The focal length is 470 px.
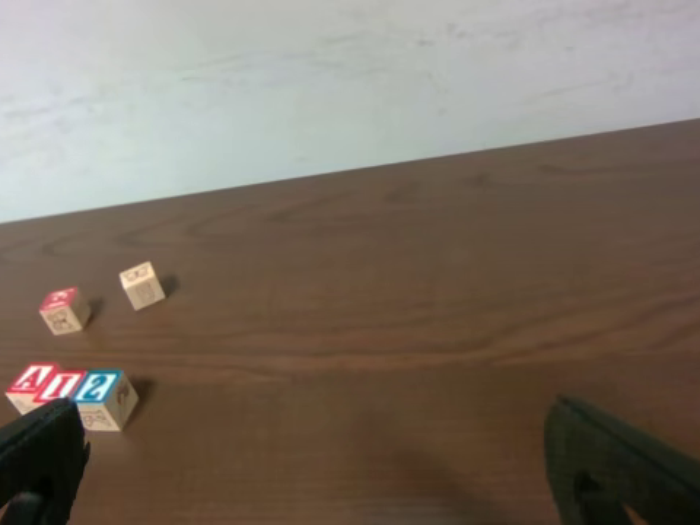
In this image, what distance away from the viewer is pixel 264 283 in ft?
1.434

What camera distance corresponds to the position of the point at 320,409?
311mm

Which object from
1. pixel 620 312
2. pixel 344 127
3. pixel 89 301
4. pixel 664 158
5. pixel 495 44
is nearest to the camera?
pixel 620 312

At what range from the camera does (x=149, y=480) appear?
28.2cm

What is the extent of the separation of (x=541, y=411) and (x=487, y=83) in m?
0.421

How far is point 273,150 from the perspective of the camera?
634mm

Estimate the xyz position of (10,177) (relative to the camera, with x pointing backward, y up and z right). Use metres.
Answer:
(-0.673, 0.130, -0.518)

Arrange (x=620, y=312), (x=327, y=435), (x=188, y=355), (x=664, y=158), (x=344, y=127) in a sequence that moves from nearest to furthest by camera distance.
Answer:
(x=327, y=435)
(x=620, y=312)
(x=188, y=355)
(x=664, y=158)
(x=344, y=127)

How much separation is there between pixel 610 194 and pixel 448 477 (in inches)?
13.34

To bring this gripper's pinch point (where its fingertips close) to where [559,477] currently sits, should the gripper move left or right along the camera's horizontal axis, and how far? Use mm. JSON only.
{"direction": "right", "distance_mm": 48}

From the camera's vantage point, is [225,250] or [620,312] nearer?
[620,312]

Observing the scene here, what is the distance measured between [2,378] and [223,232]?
25.6 centimetres

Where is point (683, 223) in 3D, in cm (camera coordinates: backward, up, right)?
(-41.6, 3.2, 27.4)

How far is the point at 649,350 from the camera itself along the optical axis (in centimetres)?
31.4

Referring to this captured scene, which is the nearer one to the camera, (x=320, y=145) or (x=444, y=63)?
(x=444, y=63)

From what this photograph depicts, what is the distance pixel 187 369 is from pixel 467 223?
28.8 centimetres

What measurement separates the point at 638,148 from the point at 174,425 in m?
0.543

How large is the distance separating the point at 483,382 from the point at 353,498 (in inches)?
4.34

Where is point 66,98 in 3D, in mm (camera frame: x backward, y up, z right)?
(-607, 224, -387)

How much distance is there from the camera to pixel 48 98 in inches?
23.93

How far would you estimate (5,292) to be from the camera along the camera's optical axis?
0.500 m

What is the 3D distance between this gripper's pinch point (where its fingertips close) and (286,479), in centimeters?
20.2

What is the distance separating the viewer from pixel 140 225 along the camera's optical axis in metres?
0.583

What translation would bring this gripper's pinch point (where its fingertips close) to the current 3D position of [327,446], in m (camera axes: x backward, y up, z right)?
(-0.192, -0.077, -0.005)

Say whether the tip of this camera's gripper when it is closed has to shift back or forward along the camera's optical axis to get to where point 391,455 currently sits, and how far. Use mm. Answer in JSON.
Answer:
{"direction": "forward", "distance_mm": 182}

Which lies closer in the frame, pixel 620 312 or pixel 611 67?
pixel 620 312

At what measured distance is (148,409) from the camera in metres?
0.330
